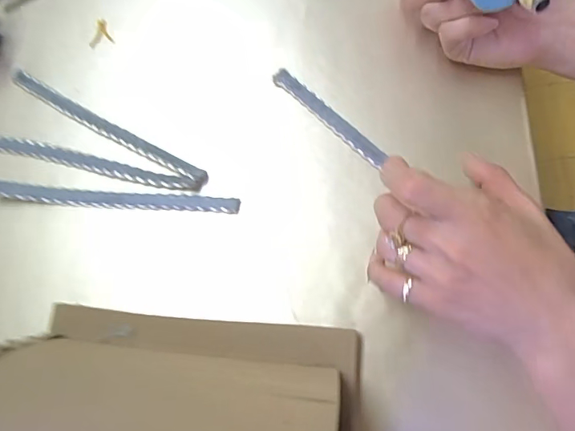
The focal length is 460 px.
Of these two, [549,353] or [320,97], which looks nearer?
[549,353]

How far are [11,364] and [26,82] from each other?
0.243 m

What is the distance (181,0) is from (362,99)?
0.207 meters

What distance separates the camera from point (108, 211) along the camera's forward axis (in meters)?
0.354

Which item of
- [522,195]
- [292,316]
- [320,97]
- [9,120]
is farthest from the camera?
[9,120]

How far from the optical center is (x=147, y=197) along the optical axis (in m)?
0.350

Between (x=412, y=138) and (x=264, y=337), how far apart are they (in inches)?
6.90

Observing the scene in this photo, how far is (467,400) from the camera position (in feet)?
0.910

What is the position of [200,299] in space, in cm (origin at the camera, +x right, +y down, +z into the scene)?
(-6.0, 5.9, 32.9)

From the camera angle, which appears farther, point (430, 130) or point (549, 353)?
point (430, 130)

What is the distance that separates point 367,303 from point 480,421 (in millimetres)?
97

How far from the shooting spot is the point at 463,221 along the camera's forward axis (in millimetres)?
232

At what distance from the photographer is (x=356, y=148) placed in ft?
1.121

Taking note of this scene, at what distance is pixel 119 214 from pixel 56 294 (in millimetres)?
72

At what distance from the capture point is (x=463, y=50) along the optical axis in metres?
0.329

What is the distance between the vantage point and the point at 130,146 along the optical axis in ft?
1.191

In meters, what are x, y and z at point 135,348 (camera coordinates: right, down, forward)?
(-0.096, 0.085, 0.301)

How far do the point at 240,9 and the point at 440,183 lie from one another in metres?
0.273

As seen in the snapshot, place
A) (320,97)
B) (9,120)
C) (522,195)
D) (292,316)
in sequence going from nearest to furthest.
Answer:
(522,195) < (292,316) < (320,97) < (9,120)

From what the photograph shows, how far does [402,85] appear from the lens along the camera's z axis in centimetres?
35.2

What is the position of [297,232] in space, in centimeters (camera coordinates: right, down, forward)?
(0.7, 1.2, 33.5)

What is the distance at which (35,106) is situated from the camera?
0.389 metres

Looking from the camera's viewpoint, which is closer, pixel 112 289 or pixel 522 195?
pixel 522 195
